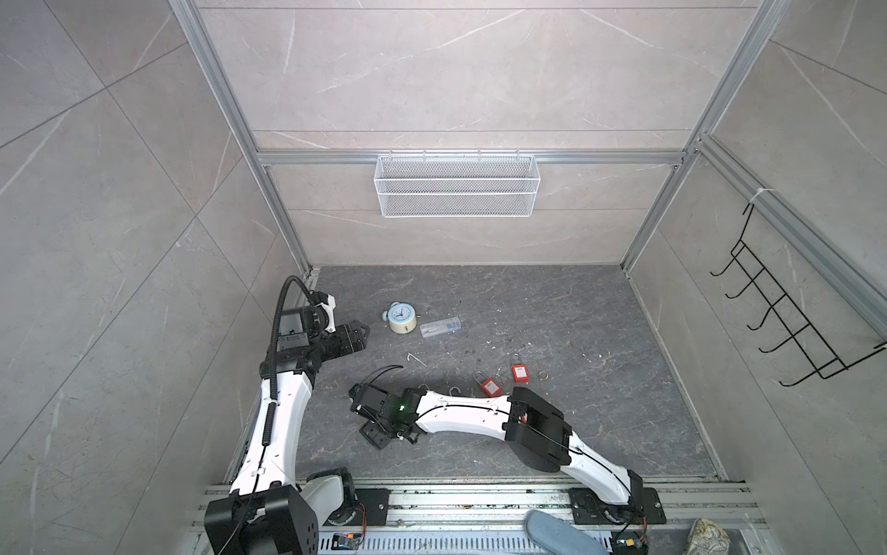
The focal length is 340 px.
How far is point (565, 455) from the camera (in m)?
0.562
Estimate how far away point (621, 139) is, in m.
0.922
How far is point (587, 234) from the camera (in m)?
1.173
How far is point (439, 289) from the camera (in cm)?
116.8
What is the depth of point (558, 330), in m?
1.064
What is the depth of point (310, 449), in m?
0.833
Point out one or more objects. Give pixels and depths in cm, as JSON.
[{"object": "white wire basket", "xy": [399, 194], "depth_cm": 101.2}]
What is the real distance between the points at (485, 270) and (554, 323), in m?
0.311
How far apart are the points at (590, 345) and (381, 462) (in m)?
0.678
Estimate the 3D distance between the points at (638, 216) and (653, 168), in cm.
16.6
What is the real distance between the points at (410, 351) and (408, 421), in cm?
40.1
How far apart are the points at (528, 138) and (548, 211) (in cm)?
25.0
